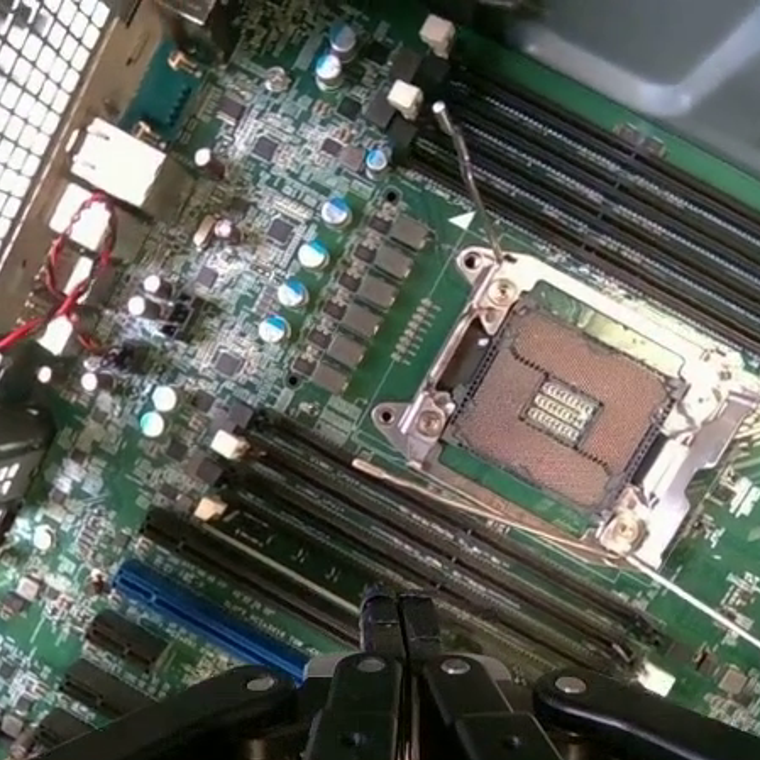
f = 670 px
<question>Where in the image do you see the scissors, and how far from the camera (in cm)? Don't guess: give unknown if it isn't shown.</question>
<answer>unknown</answer>
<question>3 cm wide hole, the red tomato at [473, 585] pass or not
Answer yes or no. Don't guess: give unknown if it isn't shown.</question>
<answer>unknown</answer>
<question>In this image, is the empty processor socket at [561, 407] narrower than 3 cm? Answer yes or no. Don't guess: give unknown if it isn't shown.</question>
<answer>no</answer>
